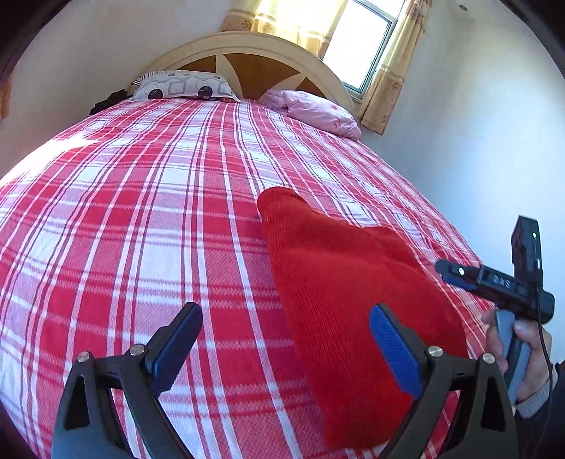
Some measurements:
### Distance of the patterned grey pillow at column 184, row 85 from the lens? A rough figure will do.
803 mm.

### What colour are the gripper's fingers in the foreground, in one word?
Black

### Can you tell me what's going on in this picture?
Black gripper fingers reach over a bed with a striped sheet, a crumpled red garment and two pillows, while a hand holds part of a device on the right.

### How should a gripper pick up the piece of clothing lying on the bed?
Pinch a fold of the fabric gently and lift it slowly so it doesn't snag or slip.

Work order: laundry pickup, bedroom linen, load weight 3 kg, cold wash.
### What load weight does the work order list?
3 kg

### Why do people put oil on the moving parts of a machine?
Oil reduces friction, so the parts move smoothly and wear out more slowly.

